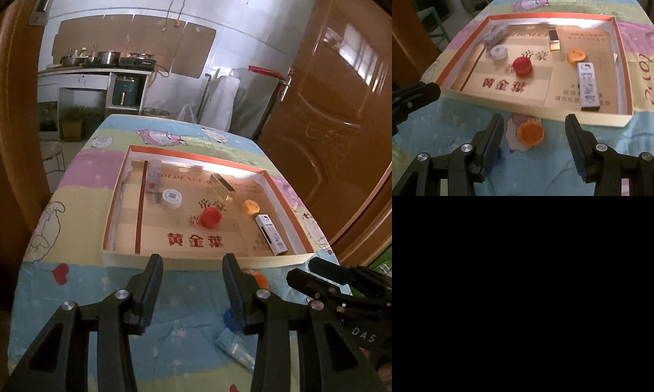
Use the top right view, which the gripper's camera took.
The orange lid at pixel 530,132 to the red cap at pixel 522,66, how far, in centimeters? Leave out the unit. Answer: 10.8
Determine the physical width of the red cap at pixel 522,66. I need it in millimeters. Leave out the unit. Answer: 30
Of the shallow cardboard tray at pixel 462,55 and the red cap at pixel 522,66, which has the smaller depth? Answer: red cap
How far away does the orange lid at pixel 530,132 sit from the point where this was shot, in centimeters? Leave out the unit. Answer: 18.0
